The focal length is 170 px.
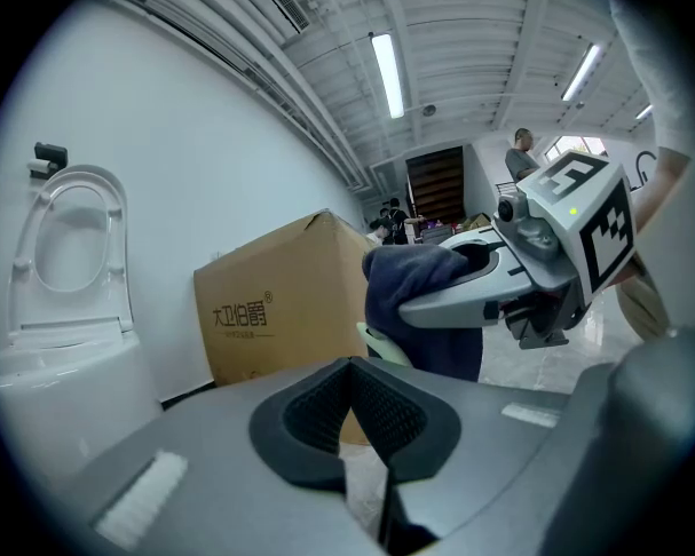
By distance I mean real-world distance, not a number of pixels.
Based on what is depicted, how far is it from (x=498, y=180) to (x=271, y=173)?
11.549 feet

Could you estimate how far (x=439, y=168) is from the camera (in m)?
3.01

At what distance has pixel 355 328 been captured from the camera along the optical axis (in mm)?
399

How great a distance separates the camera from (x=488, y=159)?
2181mm

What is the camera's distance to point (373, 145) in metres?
2.61

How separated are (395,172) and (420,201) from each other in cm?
99.3

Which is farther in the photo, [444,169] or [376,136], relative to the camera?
[444,169]

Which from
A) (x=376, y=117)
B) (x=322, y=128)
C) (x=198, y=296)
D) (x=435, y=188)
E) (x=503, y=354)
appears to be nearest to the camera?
(x=503, y=354)

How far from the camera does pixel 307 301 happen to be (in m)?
0.42

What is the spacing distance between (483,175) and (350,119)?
246.7 centimetres

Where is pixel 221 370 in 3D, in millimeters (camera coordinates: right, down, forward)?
(-552, 409, 613)

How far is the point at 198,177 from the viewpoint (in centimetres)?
71.4

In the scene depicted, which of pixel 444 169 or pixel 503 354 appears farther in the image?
pixel 444 169

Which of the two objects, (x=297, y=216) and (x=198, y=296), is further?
(x=297, y=216)

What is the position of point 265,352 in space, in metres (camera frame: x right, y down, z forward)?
(-0.252, 0.231, 0.481)

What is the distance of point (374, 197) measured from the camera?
165.18 inches

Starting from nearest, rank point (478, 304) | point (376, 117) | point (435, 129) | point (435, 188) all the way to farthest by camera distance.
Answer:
point (478, 304) < point (376, 117) < point (435, 129) < point (435, 188)

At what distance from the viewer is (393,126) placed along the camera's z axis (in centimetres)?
218.1

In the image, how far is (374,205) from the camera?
14.191ft

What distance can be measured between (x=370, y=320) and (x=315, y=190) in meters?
2.26

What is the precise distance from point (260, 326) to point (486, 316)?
1.756 ft

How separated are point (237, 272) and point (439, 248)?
1.917ft

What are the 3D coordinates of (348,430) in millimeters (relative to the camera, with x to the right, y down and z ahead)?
(2, 428, 394)
